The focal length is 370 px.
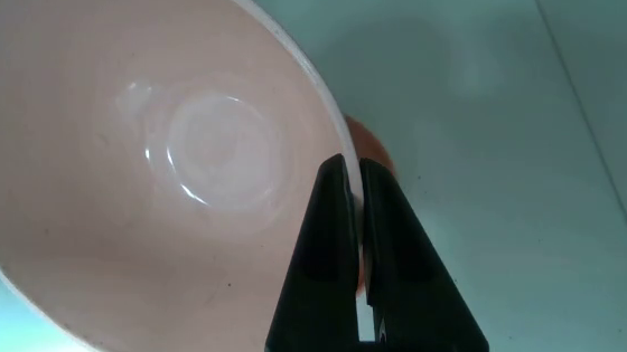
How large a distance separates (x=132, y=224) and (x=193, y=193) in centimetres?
3.0

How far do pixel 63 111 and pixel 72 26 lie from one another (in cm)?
3.6

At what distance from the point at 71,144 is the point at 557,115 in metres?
0.293

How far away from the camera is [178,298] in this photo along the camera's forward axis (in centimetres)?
15.6

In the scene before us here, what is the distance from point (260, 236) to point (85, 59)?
0.098 metres

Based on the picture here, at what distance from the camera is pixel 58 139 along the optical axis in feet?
0.502

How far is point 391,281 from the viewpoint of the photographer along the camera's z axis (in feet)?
0.262

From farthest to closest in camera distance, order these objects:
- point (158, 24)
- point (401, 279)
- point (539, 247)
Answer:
1. point (539, 247)
2. point (158, 24)
3. point (401, 279)

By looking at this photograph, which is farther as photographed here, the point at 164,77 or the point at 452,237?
the point at 452,237

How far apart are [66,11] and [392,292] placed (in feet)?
0.463

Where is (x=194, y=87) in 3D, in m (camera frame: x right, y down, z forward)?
(-0.049, -0.037, 0.152)

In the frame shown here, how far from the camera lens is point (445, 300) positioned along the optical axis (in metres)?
0.073

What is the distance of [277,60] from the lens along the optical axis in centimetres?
12.6

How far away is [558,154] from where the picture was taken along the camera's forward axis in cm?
22.9

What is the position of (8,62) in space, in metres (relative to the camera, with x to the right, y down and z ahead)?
(-0.108, -0.040, 0.131)

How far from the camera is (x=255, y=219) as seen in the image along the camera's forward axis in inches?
6.38

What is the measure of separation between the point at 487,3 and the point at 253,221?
339 millimetres

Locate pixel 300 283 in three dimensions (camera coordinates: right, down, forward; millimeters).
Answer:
(-3, 22, 76)

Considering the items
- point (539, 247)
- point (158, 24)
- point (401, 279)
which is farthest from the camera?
point (539, 247)

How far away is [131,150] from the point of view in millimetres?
165

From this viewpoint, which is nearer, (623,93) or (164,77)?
(164,77)

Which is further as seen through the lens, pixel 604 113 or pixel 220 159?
pixel 604 113

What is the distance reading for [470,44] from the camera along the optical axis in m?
0.321
